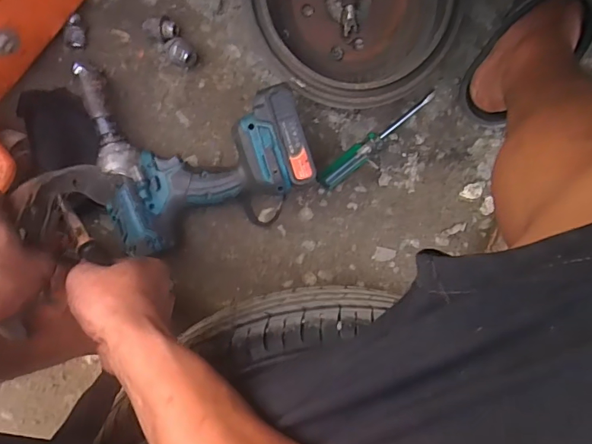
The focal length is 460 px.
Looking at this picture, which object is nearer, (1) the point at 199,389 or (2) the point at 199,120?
(1) the point at 199,389

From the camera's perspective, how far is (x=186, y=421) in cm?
26.4

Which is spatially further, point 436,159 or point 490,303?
point 436,159

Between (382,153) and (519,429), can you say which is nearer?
(519,429)

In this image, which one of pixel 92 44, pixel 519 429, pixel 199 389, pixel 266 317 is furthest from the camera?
pixel 92 44

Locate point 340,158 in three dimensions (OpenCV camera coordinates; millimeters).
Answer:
(54, -76, 554)

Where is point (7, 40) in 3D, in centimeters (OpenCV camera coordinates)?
(-26.6, -16.8, 42.7)

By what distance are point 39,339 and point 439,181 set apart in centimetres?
47.2

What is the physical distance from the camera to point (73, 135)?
0.504 meters

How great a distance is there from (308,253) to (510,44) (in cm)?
32.3

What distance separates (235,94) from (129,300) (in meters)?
0.309

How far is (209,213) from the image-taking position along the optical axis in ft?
1.834

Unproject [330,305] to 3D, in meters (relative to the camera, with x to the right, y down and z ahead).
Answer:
(0.033, 0.081, 0.448)

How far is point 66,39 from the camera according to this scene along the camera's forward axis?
1.689 ft

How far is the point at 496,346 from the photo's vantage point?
19.0cm

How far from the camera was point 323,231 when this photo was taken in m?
0.575

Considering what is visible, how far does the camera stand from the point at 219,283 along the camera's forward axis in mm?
567

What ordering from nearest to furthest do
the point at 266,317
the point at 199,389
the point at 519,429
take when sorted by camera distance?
the point at 519,429 < the point at 199,389 < the point at 266,317

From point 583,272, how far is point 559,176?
89mm

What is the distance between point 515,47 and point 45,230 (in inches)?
19.37

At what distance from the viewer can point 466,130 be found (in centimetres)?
58.0

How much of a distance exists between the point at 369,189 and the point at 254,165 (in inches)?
6.42

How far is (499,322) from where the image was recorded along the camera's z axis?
0.190m
